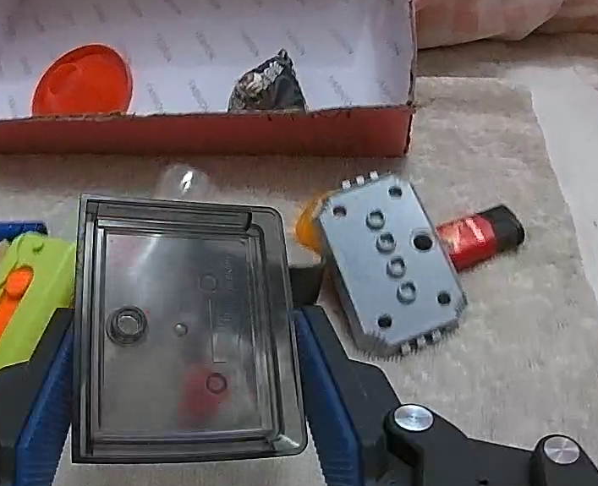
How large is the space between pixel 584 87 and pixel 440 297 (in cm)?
18.5

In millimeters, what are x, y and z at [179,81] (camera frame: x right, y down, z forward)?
(-68, -94, 286)

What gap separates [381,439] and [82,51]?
0.300 metres

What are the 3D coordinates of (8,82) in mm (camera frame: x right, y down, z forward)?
(-199, -110, 306)

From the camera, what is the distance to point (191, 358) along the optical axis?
0.115 meters

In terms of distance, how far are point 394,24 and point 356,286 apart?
0.164 metres

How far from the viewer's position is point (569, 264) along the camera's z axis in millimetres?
207

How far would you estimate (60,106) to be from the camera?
273mm

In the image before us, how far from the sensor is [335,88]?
0.895 ft

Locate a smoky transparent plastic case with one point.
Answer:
(188, 329)

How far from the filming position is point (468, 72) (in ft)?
0.979

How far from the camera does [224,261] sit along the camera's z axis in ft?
0.419

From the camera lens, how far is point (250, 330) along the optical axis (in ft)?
0.401

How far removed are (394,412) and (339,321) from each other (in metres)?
0.117

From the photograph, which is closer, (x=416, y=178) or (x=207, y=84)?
(x=416, y=178)

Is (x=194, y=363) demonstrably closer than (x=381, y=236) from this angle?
Yes

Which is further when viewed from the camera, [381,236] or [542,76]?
[542,76]

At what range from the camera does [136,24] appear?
0.985ft
